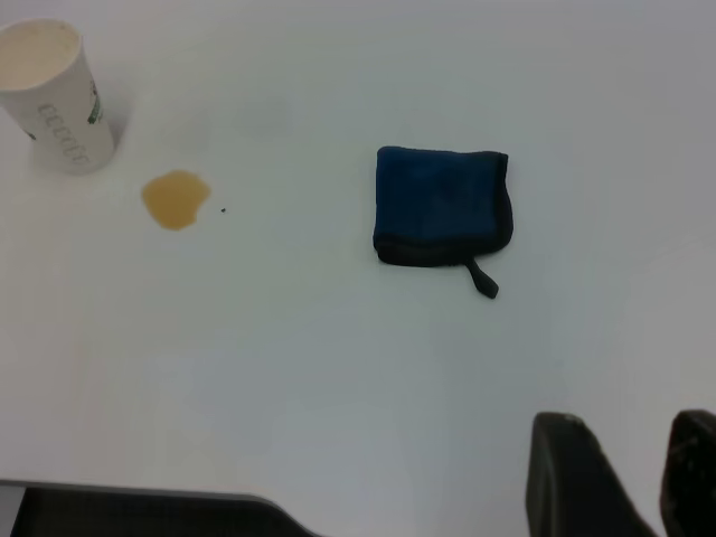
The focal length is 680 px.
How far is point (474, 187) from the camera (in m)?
0.58
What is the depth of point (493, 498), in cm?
45.8
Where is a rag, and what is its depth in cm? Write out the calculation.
Location: (439, 204)
Opposite edges: (375, 219), (512, 225)
Apparent span = √((512 - 375)² + (225 - 219)²) = 137 px
Real span ≈ 11.4 cm
Distance from the camera = focal length · real span / apparent span = 680 · 11.4 / 137 = 56.6 cm
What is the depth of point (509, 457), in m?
0.47
